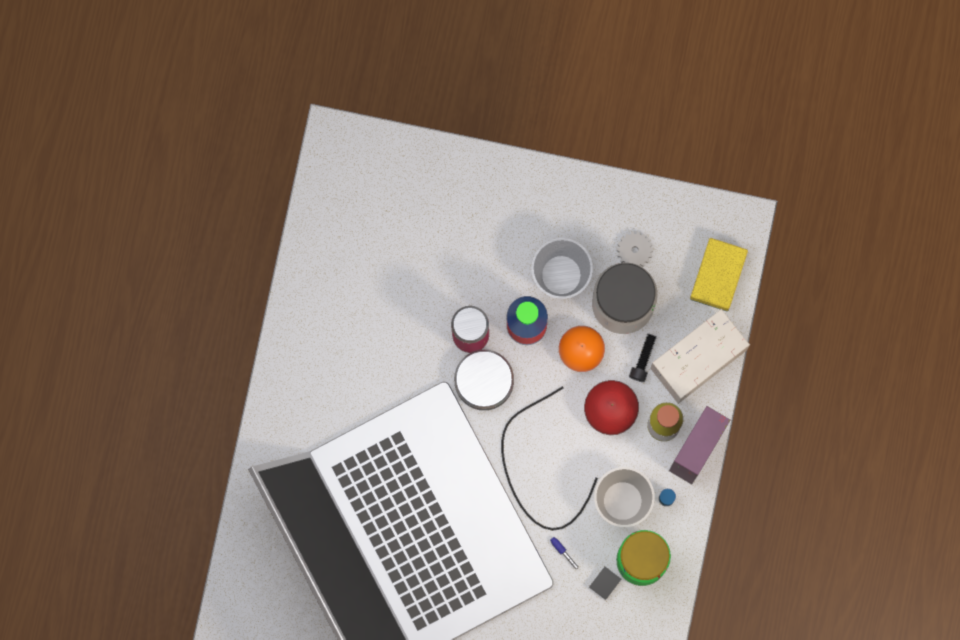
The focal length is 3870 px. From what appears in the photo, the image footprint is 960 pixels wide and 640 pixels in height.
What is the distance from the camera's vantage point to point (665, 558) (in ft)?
17.594

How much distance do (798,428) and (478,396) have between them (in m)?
0.989

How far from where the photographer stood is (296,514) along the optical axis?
17.569ft

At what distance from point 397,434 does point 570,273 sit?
13.32 inches

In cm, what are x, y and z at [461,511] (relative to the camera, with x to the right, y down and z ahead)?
(-2.6, 27.1, 548.9)

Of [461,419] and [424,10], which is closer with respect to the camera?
[461,419]

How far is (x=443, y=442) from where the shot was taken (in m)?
5.501

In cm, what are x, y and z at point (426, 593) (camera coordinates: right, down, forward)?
(-7.6, 38.7, 547.6)

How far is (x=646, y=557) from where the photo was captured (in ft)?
17.595

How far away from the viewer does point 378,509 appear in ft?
18.009

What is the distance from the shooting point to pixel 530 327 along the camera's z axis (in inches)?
212.81

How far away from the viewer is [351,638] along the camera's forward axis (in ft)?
17.412

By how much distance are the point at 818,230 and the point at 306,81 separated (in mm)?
878

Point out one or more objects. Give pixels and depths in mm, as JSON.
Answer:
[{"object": "jar", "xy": [643, 557], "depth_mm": 5363}]

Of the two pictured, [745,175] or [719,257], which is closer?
[719,257]

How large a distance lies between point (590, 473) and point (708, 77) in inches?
43.38

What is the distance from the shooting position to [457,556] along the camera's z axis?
5481 mm
